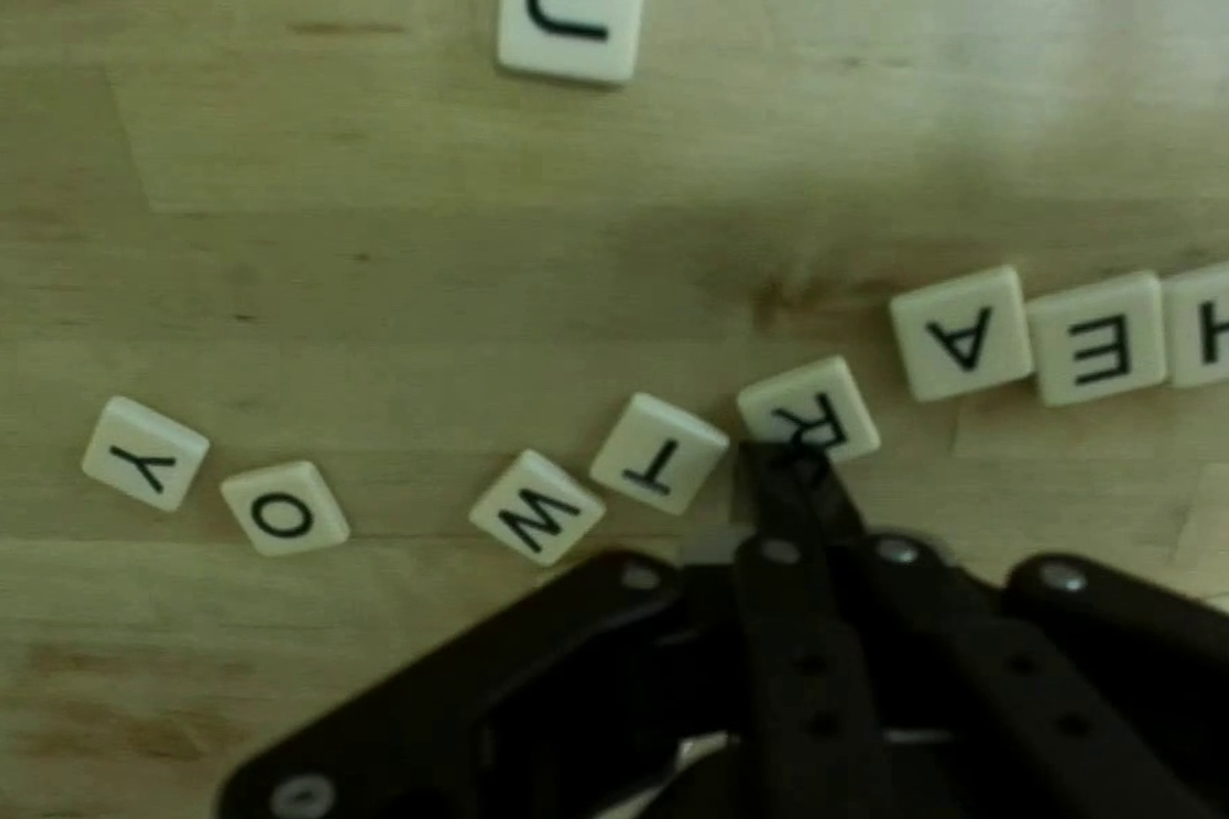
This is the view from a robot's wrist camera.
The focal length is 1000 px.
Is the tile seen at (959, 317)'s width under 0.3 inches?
No.
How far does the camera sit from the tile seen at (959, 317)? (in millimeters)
About 153 millimeters.
